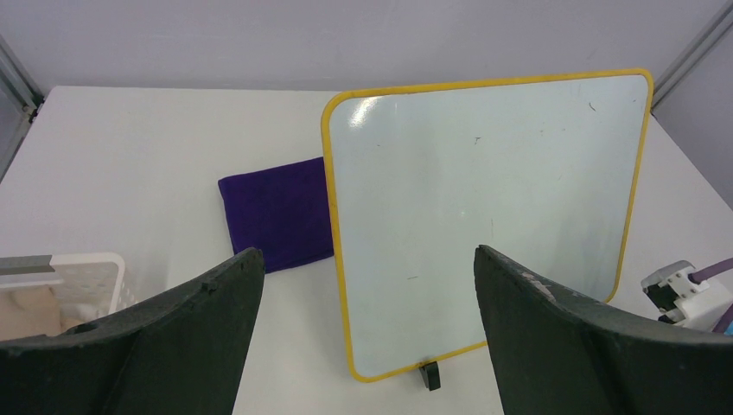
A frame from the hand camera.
**Which one's further back, the point at [134, 324] or the point at [323, 281]?**
The point at [323, 281].

**Can you tell how far the point at [331, 111] is from the camera?**
~11.1 inches.

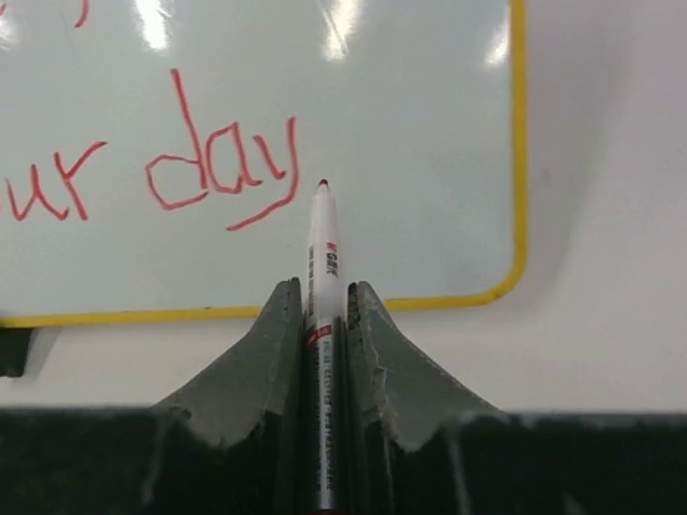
**Which one's further back, the point at [386, 224] or the point at [515, 514]?**
The point at [386, 224].

**Can you tell how far the point at [331, 287] is from the camera?**
~5.5 inches.

